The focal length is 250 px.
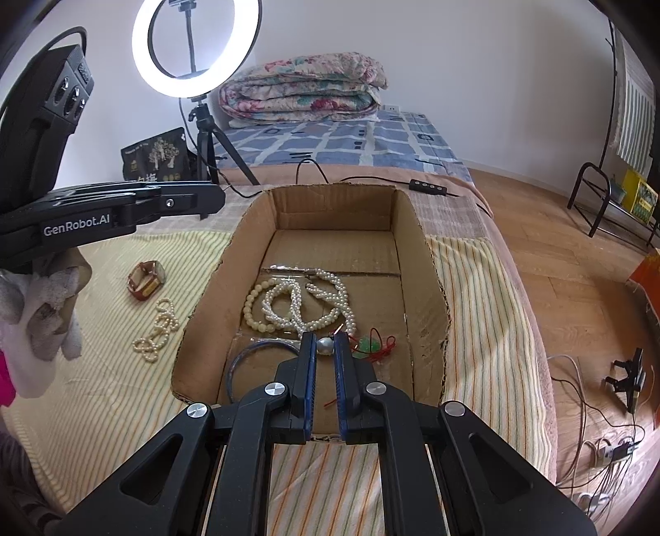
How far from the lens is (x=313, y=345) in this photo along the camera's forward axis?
4.23 inches

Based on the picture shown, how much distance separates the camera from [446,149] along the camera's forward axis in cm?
66.3

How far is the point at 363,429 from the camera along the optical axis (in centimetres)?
6.6

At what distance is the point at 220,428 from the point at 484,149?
5.744 feet

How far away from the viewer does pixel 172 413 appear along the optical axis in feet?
0.541

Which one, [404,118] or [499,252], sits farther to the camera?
[404,118]

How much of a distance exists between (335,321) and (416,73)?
4.939 ft

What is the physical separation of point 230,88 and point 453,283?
3.827ft

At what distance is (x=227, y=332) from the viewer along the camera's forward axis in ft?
0.661

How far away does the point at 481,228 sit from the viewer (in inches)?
12.24

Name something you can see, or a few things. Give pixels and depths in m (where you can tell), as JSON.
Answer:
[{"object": "bangle", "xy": [247, 354]}, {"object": "open cardboard box", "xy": [416, 231], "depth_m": 0.222}, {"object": "tripod", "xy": [203, 123], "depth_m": 0.335}, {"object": "brown bracelet", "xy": [144, 280]}, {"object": "silver pearl earring", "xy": [325, 346], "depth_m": 0.197}, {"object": "black bag", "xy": [159, 158], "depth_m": 0.426}]

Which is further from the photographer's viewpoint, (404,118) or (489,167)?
(489,167)

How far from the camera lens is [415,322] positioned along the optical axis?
0.654 feet

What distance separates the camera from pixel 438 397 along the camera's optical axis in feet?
0.386

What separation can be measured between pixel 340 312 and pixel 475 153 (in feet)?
5.230

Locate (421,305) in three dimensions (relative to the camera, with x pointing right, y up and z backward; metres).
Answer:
(0.078, -0.025, -0.193)

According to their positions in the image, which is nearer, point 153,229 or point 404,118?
point 153,229

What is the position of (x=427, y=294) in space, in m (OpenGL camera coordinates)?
(0.080, -0.016, -0.184)
